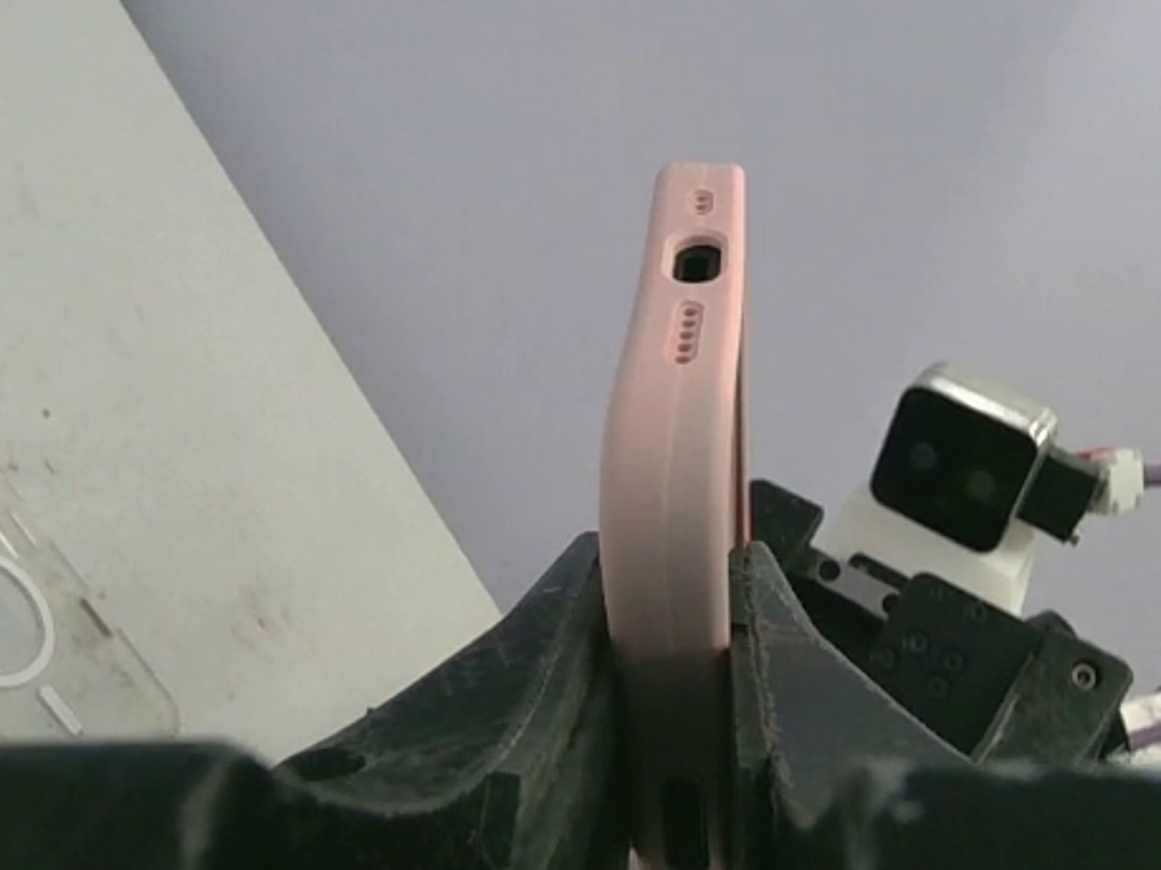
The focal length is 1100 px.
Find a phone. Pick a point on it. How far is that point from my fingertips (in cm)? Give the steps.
Where the fingertips would meet: at (677, 558), depth ≈ 14.9 cm
Phone: at (671, 443), depth ≈ 10.2 cm
Forward = object depth − fingertip depth = 10.2 − 14.9 = -4.7 cm
Right of the fingertips ≈ 0.1 cm
Down from the fingertips ≈ -1.6 cm
Straight-line distance = √(forward² + right² + down²) = √((-4.7)² + 0.1² + (-1.6)²) = 5.0 cm
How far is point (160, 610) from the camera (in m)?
0.453
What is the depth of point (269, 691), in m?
0.490
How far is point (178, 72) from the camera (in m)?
0.808
